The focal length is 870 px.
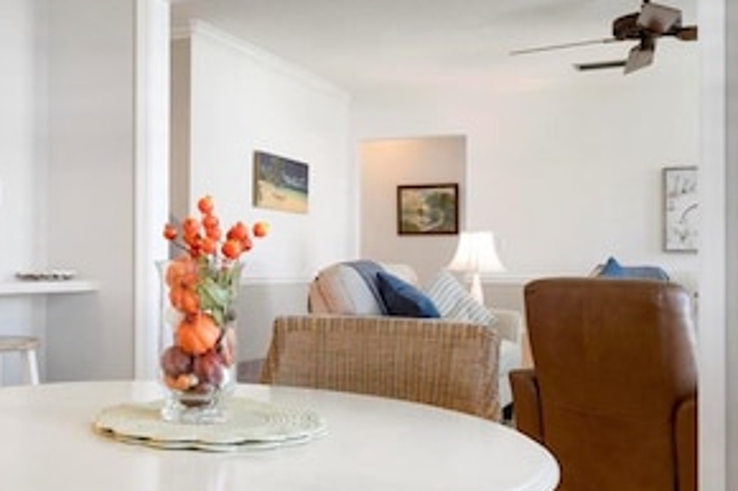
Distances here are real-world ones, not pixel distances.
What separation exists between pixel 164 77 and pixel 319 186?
3735mm

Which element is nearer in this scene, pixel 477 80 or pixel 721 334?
pixel 721 334

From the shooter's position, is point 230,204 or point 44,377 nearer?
point 44,377

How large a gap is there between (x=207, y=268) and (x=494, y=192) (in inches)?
240

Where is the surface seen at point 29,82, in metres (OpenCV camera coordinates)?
(-1.35, -0.65, 3.29)

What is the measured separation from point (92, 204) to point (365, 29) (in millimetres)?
2727

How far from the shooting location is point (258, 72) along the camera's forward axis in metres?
6.04

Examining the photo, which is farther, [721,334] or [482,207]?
[482,207]

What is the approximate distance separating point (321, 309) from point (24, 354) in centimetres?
172

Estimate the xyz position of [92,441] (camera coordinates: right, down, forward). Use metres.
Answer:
(-0.40, 0.28, 1.20)

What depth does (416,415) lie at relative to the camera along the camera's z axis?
1.54 m

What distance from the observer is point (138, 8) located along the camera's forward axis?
326 centimetres

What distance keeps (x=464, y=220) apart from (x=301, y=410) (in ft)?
20.9

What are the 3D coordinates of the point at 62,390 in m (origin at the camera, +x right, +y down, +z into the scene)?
(-0.62, 0.29, 1.67)

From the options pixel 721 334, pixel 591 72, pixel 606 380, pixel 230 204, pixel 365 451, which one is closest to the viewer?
pixel 365 451

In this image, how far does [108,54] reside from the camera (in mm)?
3311

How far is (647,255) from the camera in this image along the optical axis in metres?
6.90

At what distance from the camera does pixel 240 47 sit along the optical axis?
226 inches

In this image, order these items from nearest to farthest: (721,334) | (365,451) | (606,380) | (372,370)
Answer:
(365,451)
(372,370)
(721,334)
(606,380)

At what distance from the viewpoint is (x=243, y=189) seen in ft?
19.1

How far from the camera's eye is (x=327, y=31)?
5.58 metres

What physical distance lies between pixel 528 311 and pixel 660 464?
0.64 metres

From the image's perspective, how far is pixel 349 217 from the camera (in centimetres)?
754
